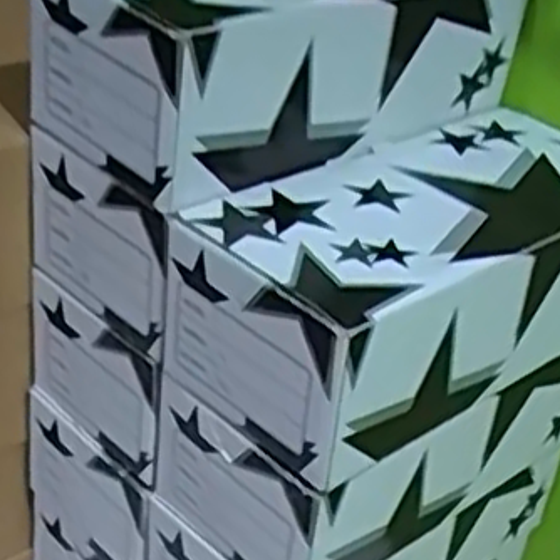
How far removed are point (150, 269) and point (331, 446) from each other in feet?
0.44

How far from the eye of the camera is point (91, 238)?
0.57 meters

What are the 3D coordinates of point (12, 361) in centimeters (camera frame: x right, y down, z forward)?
(-16.9, 5.1, 66.3)

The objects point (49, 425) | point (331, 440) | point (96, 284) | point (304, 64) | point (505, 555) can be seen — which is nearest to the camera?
point (331, 440)

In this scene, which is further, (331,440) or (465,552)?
(465,552)

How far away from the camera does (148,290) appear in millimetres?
542

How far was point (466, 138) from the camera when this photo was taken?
2.050ft

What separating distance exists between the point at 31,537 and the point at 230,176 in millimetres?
367

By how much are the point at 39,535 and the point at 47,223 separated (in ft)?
0.90

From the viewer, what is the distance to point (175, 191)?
0.51 metres

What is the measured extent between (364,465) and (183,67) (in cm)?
20.4

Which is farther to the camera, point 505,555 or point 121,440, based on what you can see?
point 505,555

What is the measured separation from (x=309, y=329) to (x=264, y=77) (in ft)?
0.42

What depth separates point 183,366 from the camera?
21.36 inches

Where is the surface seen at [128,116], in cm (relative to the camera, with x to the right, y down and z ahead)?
(-7.2, -7.8, 50.9)

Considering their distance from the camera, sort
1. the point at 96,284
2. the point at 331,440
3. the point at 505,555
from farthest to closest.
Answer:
the point at 505,555, the point at 96,284, the point at 331,440

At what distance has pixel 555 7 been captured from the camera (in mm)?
634

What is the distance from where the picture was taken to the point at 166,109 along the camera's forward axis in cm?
48.1

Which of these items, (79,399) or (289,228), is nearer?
(289,228)

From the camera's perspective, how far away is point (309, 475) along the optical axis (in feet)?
1.60

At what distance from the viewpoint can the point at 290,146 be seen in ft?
1.81

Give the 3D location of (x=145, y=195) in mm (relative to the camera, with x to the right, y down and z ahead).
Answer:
(-66, -41, 521)

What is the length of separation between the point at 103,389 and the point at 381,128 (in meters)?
0.22
